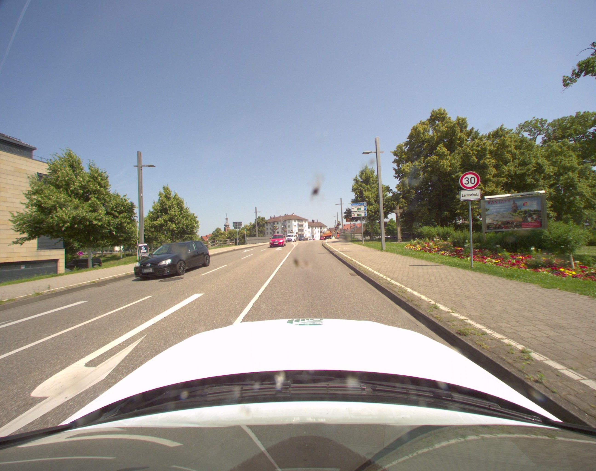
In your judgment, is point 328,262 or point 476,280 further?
point 328,262

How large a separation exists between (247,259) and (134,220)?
920 cm

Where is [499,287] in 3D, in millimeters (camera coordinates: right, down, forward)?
(4434, 1171, 5001)

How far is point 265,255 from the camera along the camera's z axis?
16.3 metres

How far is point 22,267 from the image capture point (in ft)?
63.8

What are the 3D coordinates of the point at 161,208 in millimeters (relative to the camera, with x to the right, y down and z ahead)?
(-14100, -2530, 22399)

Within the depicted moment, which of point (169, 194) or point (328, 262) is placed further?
point (169, 194)

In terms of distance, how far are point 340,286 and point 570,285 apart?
4938mm

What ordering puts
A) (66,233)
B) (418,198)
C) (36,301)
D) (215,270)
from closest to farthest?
(36,301) → (215,270) → (66,233) → (418,198)

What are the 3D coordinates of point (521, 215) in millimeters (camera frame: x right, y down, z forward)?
(12864, -1062, 13094)

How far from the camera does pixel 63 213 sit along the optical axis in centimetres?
1233

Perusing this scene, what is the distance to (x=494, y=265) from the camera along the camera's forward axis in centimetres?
763

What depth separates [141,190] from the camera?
15482 mm

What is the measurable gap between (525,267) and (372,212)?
1905cm

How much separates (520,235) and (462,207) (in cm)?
1326

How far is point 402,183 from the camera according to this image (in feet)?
83.0

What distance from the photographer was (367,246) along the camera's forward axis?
18368mm

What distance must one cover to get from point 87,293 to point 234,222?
2715cm

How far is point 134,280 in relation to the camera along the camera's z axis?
30.8 ft

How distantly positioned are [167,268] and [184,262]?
789 millimetres

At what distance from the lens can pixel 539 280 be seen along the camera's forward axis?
209 inches

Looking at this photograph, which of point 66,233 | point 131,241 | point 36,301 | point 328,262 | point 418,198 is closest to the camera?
point 36,301

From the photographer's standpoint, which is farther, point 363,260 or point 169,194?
point 169,194
